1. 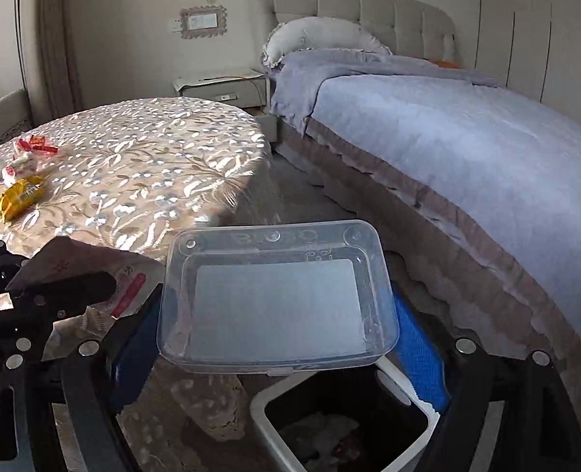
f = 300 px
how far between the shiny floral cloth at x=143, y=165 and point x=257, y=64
60.3in

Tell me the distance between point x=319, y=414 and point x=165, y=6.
74.1in

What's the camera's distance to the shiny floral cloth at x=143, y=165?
12.9in

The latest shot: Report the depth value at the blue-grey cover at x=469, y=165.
22.6in

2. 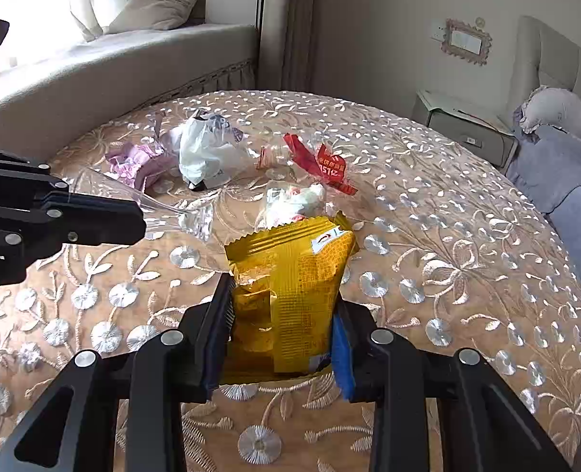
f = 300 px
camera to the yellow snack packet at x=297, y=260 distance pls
4.1in

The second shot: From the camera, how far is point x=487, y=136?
40.3in

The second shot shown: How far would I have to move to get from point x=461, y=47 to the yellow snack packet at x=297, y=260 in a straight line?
63.1in

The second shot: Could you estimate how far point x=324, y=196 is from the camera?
9.6in

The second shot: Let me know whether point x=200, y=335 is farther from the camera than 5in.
no

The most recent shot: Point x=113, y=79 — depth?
16.1in

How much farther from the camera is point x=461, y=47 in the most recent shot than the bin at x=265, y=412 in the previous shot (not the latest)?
28.5in

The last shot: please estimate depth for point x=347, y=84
53.8in

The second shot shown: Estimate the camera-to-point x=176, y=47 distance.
21.6in

